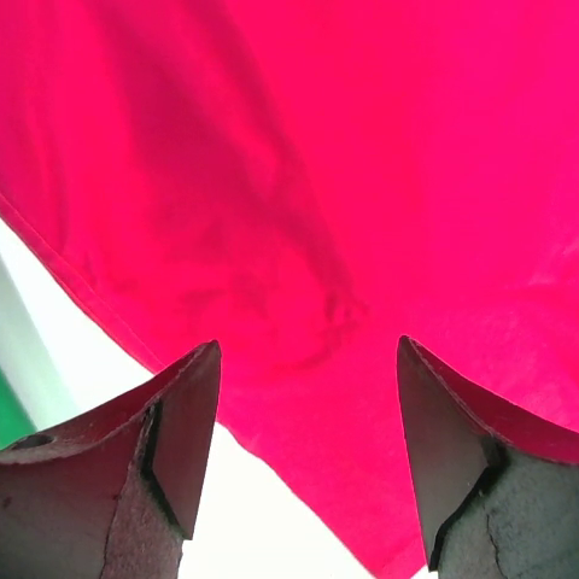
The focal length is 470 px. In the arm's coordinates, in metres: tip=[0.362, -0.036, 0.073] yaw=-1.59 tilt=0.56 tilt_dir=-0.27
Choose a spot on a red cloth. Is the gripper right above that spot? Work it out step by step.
Red cloth: pixel (298, 181)
Where the gripper would land: (288, 292)
Offset right in the image ≈ 0.004 m
Offset up in the image ≈ 0.046 m
Image right, in the arm's axes = (cos(yaw), sin(yaw)) = (cos(-1.59), sin(-1.59)) = (-0.019, -1.000)
Image up, in the arm's axes = (-sin(yaw), cos(yaw)) = (1.000, -0.019)
Move = offset right × image right + offset up × image up = 0.004 × (-0.019, -1.000) + 0.046 × (1.000, -0.019) = (0.046, -0.005) m
Target = tip + move = (0.362, -0.036) + (0.046, -0.005) = (0.408, -0.041) m
Distance to move = √(0.046² + (-0.005)²) = 0.046 m
Lined up (within 0.02 m)? 0.046 ≥ 0.02, so no
